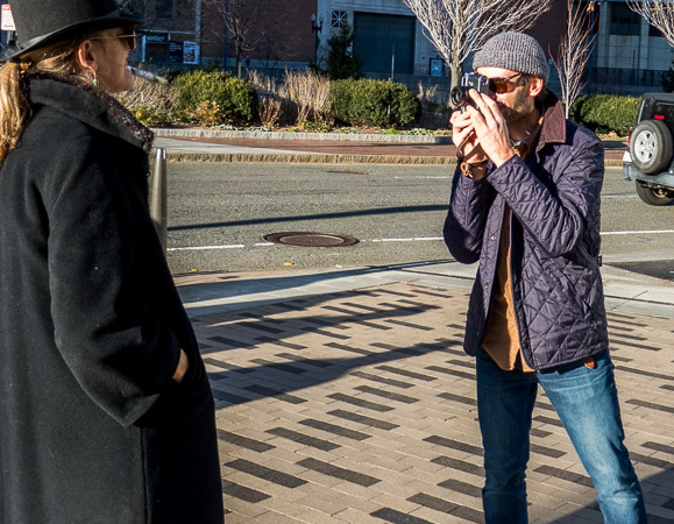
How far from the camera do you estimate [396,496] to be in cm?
445

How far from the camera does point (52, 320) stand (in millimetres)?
2169

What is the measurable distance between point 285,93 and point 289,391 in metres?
26.9

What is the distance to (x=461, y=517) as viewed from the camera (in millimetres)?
4267

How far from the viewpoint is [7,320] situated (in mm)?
2237

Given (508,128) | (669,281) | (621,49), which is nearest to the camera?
(508,128)

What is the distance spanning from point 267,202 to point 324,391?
9182 millimetres

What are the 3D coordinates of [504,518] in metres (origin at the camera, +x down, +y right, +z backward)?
(0.78, 0.51, -3.31)

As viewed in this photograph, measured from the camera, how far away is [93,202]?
2.11m

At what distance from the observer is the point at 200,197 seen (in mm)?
15026

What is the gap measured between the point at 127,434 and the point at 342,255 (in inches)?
350

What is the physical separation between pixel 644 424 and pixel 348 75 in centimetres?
3480

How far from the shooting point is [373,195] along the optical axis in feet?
54.2

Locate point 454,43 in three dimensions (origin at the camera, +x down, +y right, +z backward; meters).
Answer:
(-6.78, 3.65, -33.99)

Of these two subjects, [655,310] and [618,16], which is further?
[618,16]

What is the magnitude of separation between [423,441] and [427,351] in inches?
71.2

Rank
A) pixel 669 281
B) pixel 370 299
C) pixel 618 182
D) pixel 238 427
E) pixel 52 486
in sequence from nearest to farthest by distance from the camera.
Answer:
1. pixel 52 486
2. pixel 238 427
3. pixel 370 299
4. pixel 669 281
5. pixel 618 182

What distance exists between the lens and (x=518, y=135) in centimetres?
323

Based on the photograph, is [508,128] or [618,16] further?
[618,16]

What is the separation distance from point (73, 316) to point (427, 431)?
3.43 meters

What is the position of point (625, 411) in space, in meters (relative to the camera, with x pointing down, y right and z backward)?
(0.81, 1.56, -5.88)

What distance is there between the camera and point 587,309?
3.17 m

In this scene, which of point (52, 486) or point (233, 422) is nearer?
point (52, 486)
